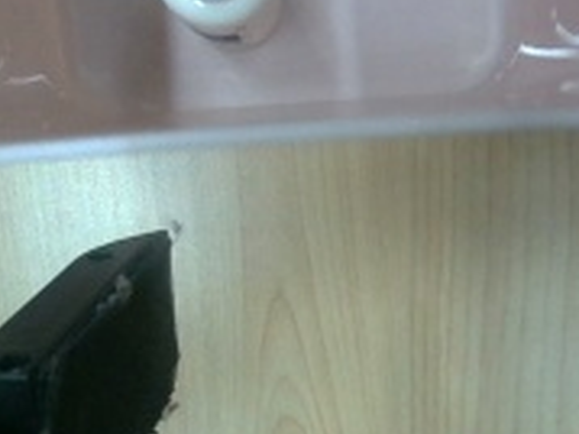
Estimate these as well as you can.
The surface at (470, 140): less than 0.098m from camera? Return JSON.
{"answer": false}

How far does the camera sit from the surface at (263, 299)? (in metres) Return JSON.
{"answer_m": 0.247}

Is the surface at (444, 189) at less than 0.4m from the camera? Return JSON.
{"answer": true}

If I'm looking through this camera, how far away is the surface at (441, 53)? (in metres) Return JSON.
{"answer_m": 0.230}

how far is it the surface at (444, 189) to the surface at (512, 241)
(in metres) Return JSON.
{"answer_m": 0.031}

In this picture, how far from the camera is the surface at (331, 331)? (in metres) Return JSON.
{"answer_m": 0.248}

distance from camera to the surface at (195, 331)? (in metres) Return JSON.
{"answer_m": 0.250}

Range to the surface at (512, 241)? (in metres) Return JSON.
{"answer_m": 0.240}

